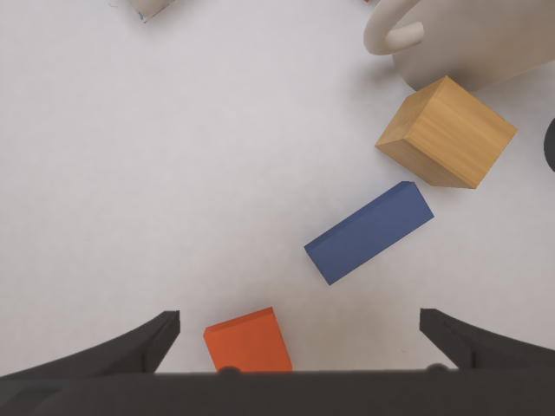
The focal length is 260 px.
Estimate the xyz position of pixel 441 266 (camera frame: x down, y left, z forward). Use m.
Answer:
(0.039, -0.110, 0.172)

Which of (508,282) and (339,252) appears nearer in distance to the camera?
(339,252)

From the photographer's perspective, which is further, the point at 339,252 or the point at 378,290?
the point at 378,290

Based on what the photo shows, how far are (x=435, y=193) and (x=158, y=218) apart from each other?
0.581 ft

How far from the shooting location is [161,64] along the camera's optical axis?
0.483 feet

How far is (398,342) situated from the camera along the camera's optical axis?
17.8cm

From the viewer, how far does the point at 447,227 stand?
16.8cm

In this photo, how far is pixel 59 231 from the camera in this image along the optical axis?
0.16 metres

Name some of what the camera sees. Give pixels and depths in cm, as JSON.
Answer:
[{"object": "tile", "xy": [249, 343], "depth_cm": 16.3}, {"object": "block", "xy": [368, 230], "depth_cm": 14.9}]

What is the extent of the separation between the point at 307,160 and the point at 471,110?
0.08 m

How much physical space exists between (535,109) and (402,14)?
5.47 inches

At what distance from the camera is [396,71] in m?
0.15

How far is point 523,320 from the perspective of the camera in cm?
18.0

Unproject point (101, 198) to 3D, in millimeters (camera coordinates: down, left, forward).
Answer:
(-6, 108, 156)

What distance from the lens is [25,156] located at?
151 mm

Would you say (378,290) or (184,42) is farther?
(378,290)

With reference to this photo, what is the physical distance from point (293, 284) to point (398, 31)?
151mm

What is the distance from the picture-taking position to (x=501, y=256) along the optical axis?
17.3cm
